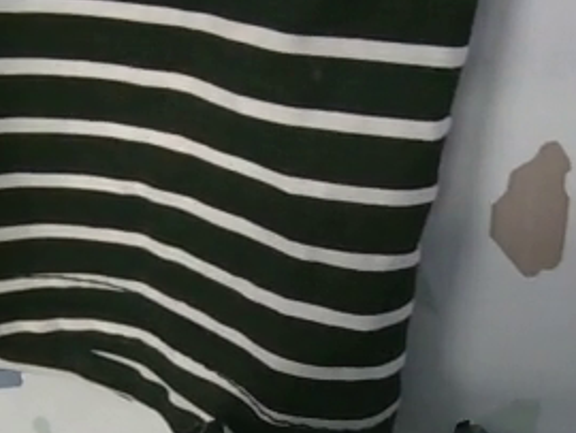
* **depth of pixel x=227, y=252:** 5.2 inches
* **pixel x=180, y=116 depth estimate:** 5.2 inches
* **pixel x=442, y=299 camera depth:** 5.4 inches
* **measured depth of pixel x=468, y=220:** 5.2 inches
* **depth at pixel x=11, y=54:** 5.4 inches
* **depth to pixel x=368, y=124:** 4.5 inches
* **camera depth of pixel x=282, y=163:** 4.7 inches
